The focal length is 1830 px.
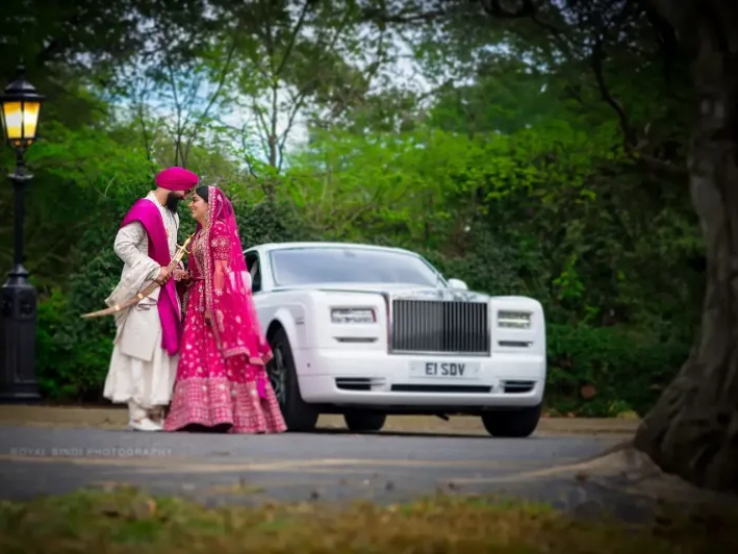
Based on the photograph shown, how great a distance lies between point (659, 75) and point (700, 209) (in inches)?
523

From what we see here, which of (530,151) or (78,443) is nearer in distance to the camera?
(78,443)

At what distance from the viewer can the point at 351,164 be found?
29690 millimetres

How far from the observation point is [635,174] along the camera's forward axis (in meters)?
25.2

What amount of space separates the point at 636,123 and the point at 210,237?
12.6m

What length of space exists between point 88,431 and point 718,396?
6.03 meters

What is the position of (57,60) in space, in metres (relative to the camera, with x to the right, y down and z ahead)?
(-4.69, -3.26, 27.58)

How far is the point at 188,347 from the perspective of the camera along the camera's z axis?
548 inches

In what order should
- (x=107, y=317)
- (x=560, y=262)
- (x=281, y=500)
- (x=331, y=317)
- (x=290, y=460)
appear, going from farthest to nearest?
(x=560, y=262) > (x=107, y=317) > (x=331, y=317) > (x=290, y=460) > (x=281, y=500)

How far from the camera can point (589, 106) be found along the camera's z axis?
25904mm

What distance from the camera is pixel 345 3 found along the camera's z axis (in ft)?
105

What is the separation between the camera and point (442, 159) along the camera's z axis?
28744mm

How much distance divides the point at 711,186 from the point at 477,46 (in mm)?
22721

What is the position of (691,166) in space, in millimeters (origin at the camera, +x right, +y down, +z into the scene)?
(1746, -600, 9873)

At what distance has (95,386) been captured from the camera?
2261 cm

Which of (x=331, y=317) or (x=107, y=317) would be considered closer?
(x=331, y=317)

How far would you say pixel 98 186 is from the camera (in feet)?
68.3

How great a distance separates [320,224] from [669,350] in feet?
17.7

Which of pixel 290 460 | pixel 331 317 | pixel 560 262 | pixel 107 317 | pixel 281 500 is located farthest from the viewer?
pixel 560 262

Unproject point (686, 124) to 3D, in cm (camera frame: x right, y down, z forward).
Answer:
(401, -193, 2304)

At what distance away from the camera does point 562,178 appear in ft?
88.6

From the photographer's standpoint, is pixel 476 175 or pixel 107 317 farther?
pixel 476 175

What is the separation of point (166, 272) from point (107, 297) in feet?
2.48
